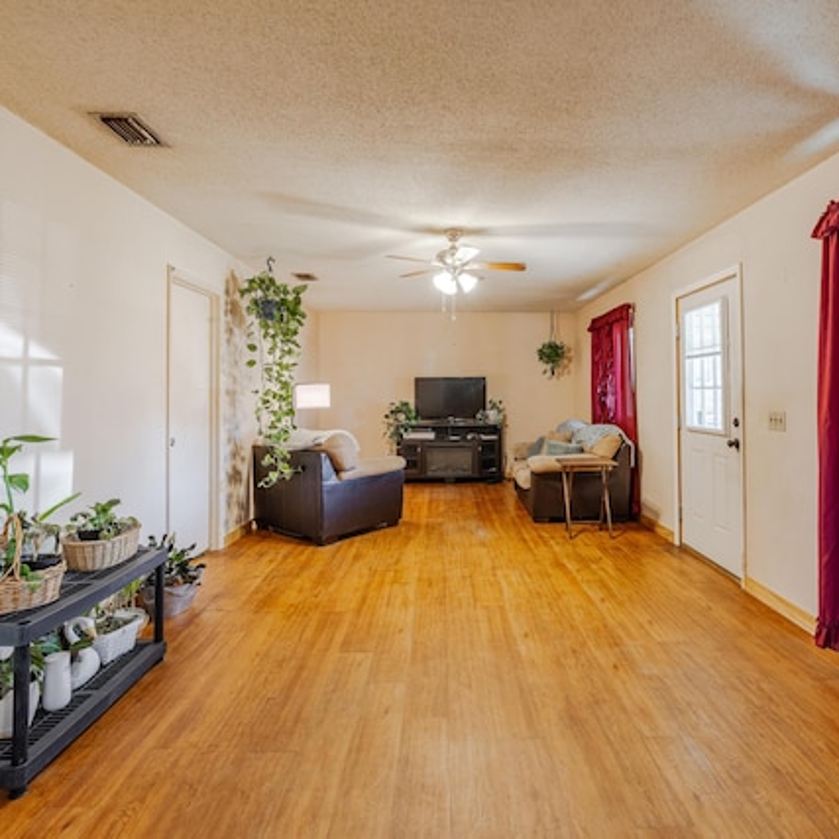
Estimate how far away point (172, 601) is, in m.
2.982
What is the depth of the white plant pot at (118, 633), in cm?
233.6
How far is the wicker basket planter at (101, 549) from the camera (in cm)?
215.4
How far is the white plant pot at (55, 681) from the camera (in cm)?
195.7
